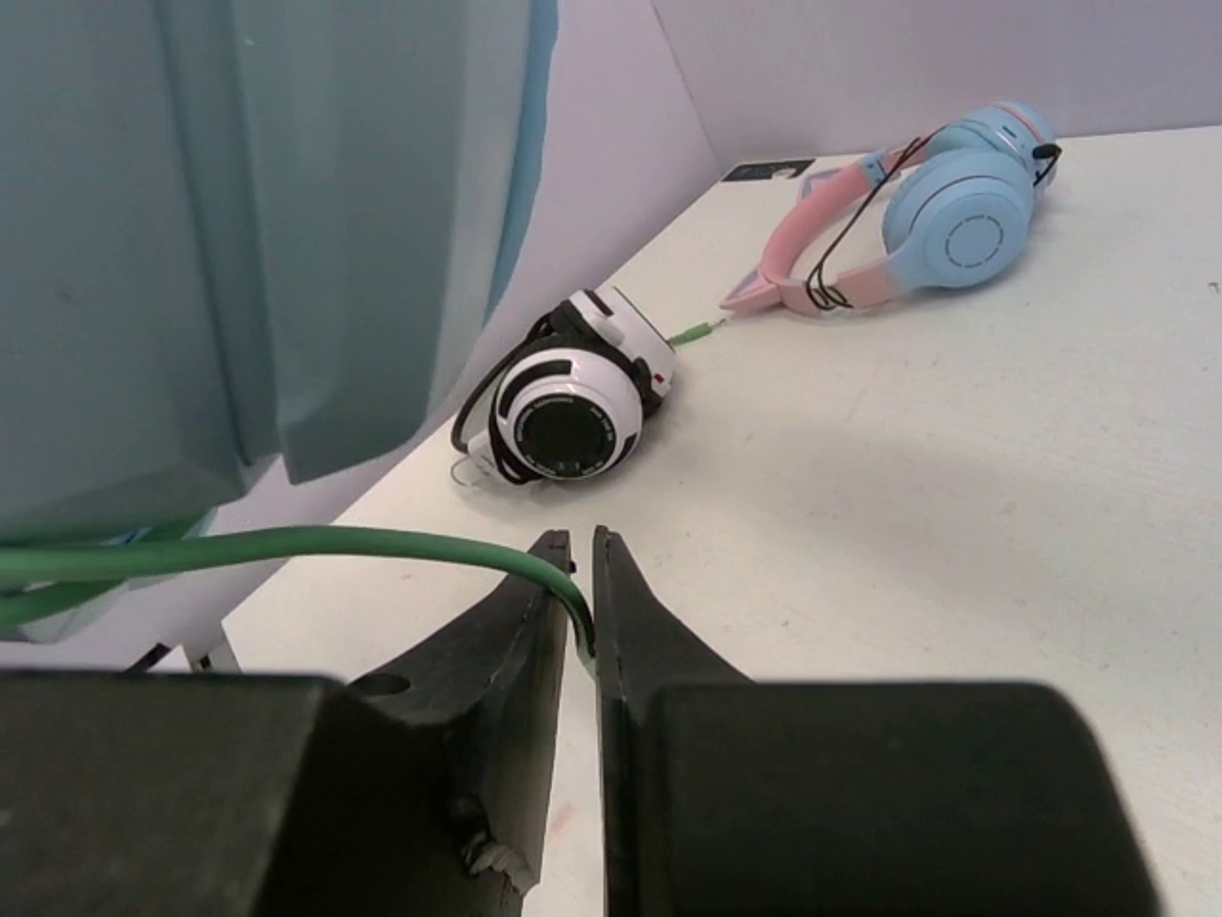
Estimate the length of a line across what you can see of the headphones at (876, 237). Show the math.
Physical size ≈ 23.1 cm
Edges: (724, 299), (1055, 165)
Size in pixels = √((1055 - 724)² + (299 - 165)²) = 357 px
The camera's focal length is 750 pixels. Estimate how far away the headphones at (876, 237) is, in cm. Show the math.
Distance = focal length · physical size / size in pixels = 750 · 23.1 / 357 = 48.5 cm
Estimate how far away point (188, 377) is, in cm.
7.3
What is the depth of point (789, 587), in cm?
38.1
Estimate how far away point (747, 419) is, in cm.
49.6
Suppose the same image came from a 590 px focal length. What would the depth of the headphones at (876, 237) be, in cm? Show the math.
Distance = focal length · physical size / size in pixels = 590 · 23.1 / 357 = 38.2 cm
